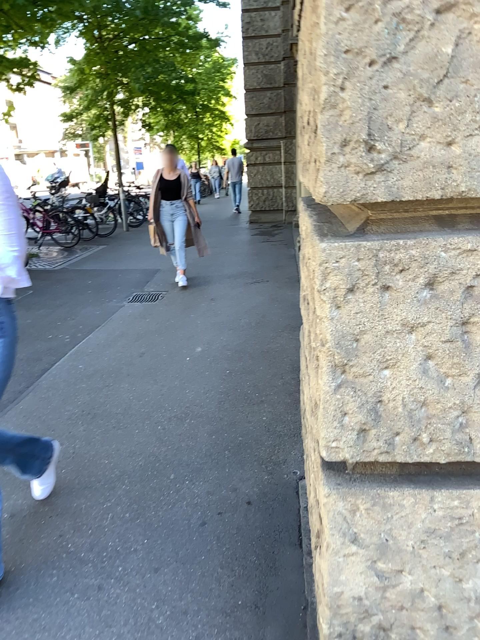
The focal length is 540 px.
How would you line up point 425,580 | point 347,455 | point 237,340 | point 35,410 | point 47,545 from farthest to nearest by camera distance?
point 237,340
point 35,410
point 47,545
point 425,580
point 347,455

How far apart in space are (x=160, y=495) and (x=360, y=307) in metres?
1.68

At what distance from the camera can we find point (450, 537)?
3.62 feet

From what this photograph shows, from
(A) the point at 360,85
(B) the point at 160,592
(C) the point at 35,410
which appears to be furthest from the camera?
(C) the point at 35,410

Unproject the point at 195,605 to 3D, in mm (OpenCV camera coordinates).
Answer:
(-151, 943, 1761)

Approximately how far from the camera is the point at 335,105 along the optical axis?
2.88ft

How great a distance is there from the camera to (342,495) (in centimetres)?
110

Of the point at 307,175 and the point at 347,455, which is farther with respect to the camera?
the point at 307,175

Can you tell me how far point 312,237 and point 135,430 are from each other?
6.92ft

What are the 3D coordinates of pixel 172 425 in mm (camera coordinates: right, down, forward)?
(-381, 595, 2982)

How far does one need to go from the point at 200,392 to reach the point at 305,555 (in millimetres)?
1572

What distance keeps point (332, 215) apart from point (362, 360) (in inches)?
12.6

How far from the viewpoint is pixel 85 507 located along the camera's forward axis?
7.48 feet

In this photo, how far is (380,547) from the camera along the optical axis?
1120 millimetres

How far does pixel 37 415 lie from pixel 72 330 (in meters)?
1.78

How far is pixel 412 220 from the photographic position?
1.01m

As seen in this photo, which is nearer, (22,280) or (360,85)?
(360,85)

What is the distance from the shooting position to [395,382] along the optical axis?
39.7 inches

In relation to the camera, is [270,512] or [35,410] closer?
[270,512]

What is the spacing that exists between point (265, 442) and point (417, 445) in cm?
176

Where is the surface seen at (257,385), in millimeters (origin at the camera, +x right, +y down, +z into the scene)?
(106, 431, 3457)

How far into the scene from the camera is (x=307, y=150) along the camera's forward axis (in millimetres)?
1230

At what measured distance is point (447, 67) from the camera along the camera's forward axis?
2.82ft
